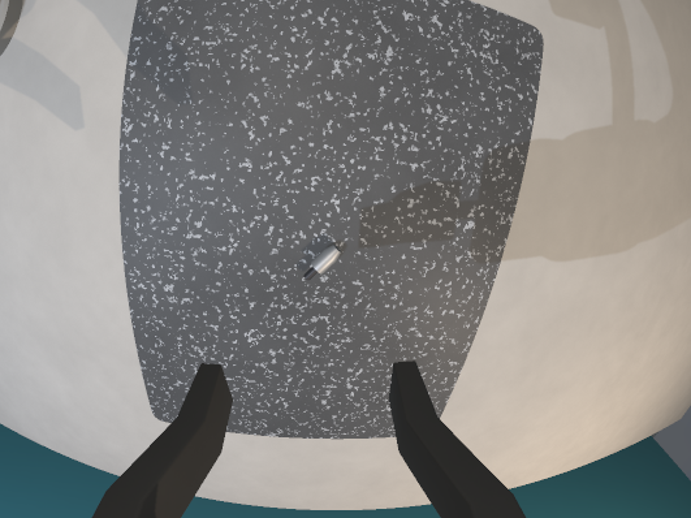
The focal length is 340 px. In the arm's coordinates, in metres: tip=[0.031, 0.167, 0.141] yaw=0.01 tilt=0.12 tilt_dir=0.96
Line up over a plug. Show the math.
Plug: at (323, 262)
Going straight down, the gripper lands at: (302, 259)
Offset right in the image ~ 0.014 m
Offset up in the image ~ 0.003 m
Image right, in the arm's axes = (cos(yaw), sin(yaw)) = (cos(0.01), sin(0.01)) = (1.000, 0.010)
Image up, in the arm's axes = (-sin(yaw), cos(yaw)) = (-0.010, 1.000)
Move = offset right * image right + offset up * image up = 0.014 * (1.000, 0.010) + 0.003 * (-0.010, 1.000) = (0.014, 0.003) m
Target = tip + move = (0.031, 0.167) + (0.014, 0.003) = (0.045, 0.170) m
Distance to move = sqrt(0.014**2 + 0.003**2) = 0.014 m
Lined up before the move (within 0.02 m)? 0.014 < 0.02, so yes
